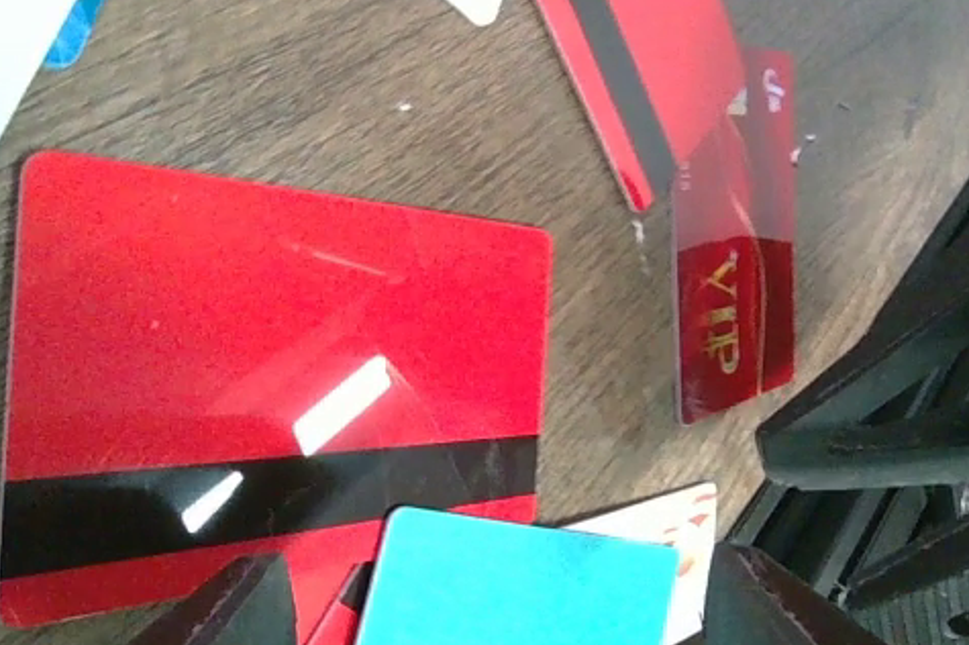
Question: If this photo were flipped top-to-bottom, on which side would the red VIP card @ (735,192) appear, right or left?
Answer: Right

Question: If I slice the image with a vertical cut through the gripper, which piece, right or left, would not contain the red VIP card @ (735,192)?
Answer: Left

